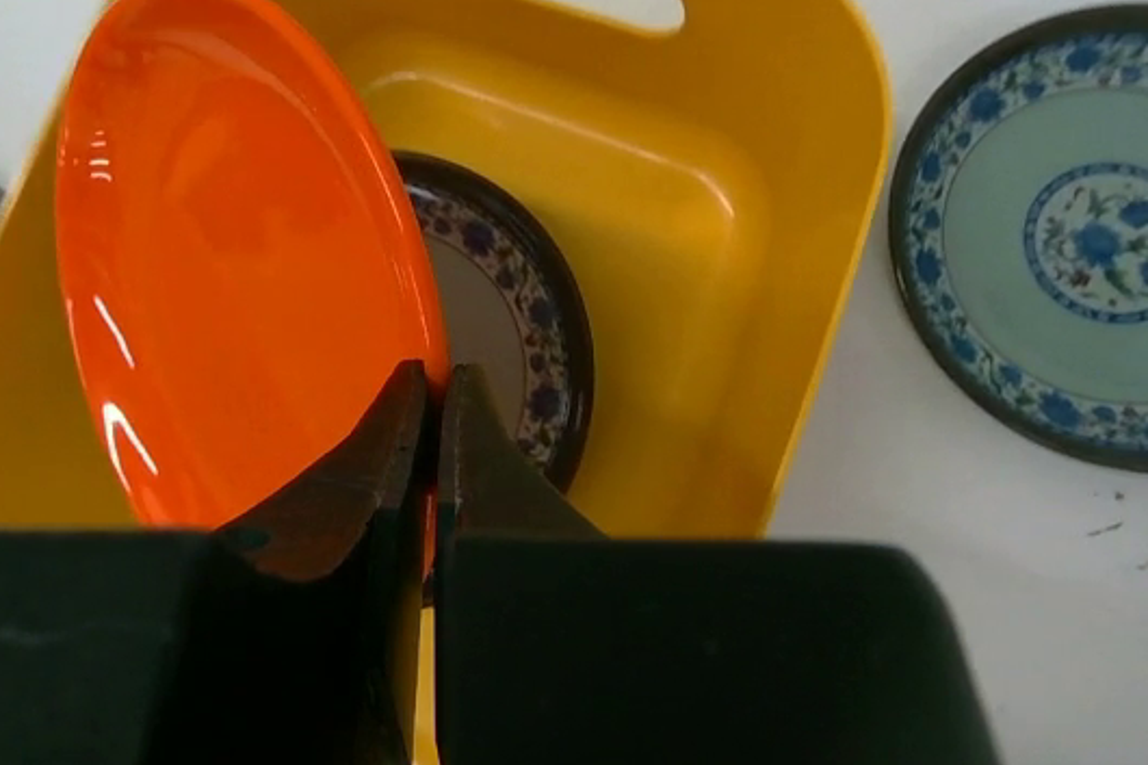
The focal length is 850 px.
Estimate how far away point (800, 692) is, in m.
0.030
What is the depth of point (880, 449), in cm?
28.4
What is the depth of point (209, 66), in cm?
16.8
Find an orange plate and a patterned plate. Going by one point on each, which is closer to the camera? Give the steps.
Orange plate: at (250, 289), depth ≈ 17.6 cm
Patterned plate: at (1021, 183), depth ≈ 28.6 cm
Comparison: 17.6 < 28.6
Closer: orange plate
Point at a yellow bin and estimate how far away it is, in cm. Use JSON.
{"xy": [698, 161], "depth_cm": 30.5}
